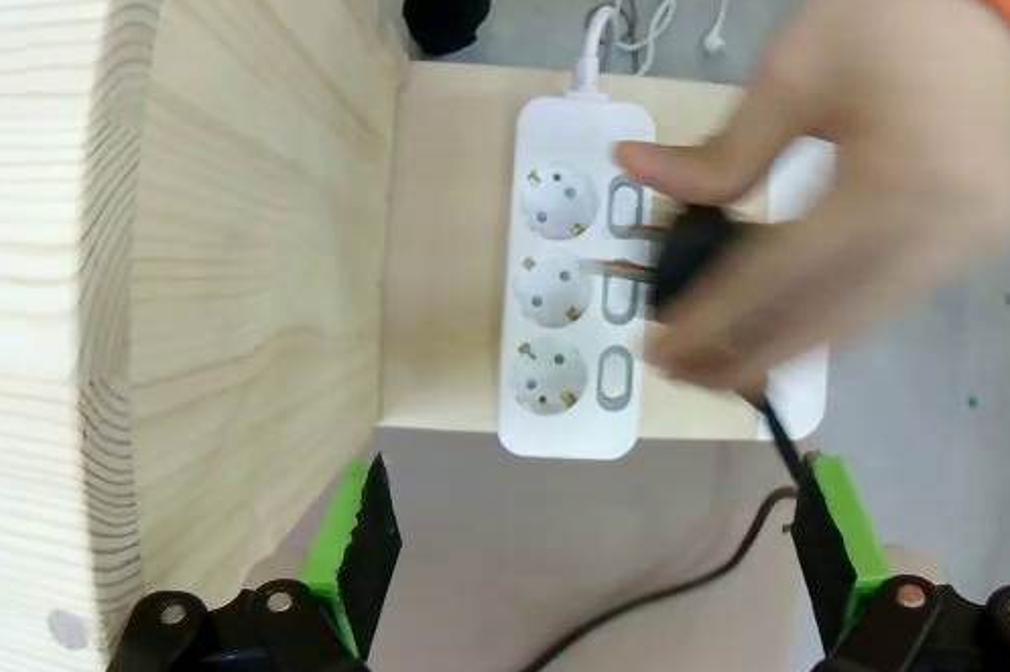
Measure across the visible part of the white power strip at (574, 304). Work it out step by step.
Actual size ≈ 17.4 cm
Endpoints: (566, 456), (586, 99)
Size in pixels = √((586 − 566)² + (456 − 99)²) = 358 px
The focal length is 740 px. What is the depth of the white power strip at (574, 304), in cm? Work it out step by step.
Depth = focal length × actual size ÷ size in pixels = 740 × 17.4 ÷ 358 = 36.0 cm
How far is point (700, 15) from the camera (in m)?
1.376
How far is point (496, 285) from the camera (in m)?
0.388
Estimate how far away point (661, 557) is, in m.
0.446
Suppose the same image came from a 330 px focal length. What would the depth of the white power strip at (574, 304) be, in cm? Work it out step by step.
Depth = focal length × actual size ÷ size in pixels = 330 × 17.4 ÷ 358 = 16.0 cm
